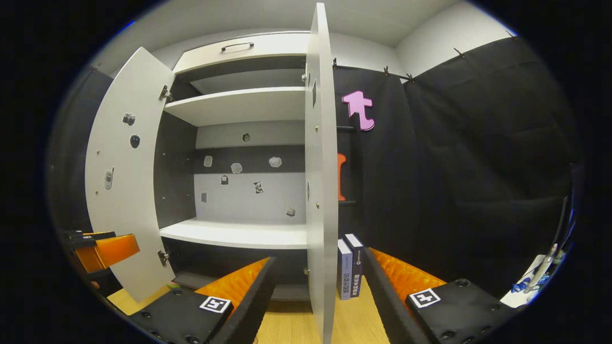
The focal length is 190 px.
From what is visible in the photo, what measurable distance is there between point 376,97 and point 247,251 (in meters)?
1.182

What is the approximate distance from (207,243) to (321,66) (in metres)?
0.496

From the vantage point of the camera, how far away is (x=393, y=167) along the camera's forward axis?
36.03 inches

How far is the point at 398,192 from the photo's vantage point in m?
0.906

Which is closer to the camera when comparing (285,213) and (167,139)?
(167,139)

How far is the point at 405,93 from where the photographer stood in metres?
0.978

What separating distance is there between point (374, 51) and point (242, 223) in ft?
7.100

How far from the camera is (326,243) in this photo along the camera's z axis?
175mm

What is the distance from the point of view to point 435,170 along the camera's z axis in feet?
2.666

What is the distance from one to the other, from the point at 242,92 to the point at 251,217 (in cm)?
54.0

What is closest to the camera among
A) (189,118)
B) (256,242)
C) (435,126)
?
(256,242)

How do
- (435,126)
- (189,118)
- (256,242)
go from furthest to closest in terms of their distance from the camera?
(435,126), (189,118), (256,242)

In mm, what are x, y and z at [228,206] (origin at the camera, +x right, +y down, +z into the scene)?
(-332, 164, 702)

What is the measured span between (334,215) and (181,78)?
729 millimetres

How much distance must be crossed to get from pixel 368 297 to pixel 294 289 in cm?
31.4

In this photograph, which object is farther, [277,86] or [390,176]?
[390,176]

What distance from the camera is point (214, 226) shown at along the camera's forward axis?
53.8cm

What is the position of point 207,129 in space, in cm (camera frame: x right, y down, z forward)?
(-44.5, -22.0, 70.6)

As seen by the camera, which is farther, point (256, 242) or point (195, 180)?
point (195, 180)

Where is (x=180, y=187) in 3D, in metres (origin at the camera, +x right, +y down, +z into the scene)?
(-0.485, 0.061, 0.570)

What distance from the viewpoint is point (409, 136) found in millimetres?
936

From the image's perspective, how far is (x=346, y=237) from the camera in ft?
2.133

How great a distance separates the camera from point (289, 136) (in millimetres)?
728
